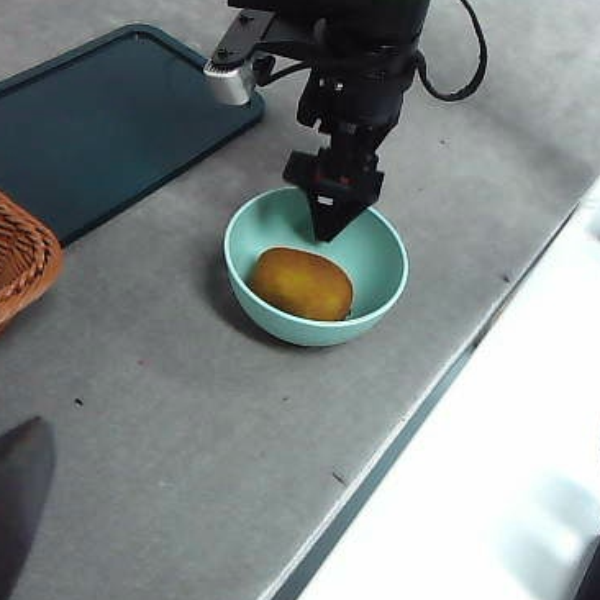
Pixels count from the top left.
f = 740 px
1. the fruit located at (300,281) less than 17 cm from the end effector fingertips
nope
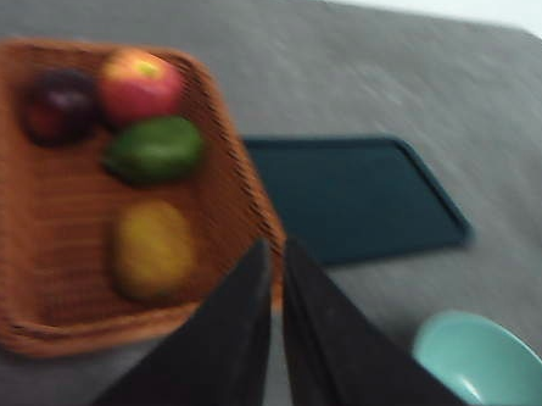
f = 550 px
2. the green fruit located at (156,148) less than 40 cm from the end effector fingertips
yep
